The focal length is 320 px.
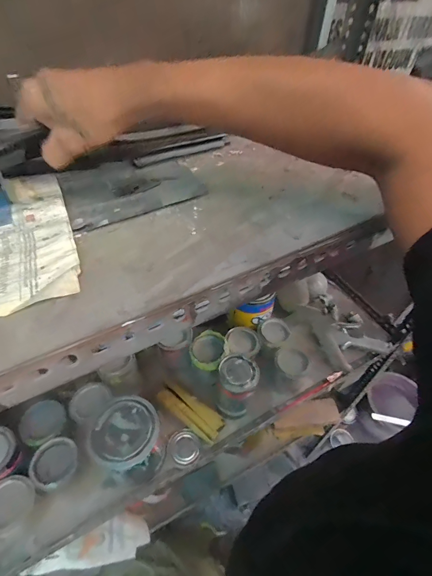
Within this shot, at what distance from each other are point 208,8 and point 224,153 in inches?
10.62

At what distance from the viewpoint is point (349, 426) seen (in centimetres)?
133.9

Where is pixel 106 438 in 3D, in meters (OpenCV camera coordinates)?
(-0.162, 0.223, 0.469)

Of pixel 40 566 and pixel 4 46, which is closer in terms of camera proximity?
pixel 4 46

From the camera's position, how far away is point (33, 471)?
1.617ft

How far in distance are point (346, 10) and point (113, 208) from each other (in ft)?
1.893

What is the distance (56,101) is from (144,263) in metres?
0.162

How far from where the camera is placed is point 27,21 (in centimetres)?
51.7

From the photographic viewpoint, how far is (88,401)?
0.569 metres

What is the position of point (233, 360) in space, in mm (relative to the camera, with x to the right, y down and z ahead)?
(30, 129, 563)

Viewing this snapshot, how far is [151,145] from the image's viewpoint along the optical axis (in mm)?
403

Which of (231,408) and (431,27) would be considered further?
(431,27)

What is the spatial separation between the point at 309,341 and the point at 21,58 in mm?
762

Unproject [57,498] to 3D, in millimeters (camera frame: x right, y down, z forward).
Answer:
(-251, 334, 501)

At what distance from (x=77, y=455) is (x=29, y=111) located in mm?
488

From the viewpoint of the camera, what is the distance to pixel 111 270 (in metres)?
0.277

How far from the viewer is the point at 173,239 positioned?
0.311 metres

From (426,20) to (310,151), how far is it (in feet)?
2.591

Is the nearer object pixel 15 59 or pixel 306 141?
pixel 306 141

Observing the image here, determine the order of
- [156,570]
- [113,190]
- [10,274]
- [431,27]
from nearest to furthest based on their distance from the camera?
[10,274]
[113,190]
[431,27]
[156,570]

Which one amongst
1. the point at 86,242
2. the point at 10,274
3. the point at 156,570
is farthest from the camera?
the point at 156,570

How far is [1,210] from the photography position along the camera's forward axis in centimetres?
33.5

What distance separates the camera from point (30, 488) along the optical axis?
0.479 meters
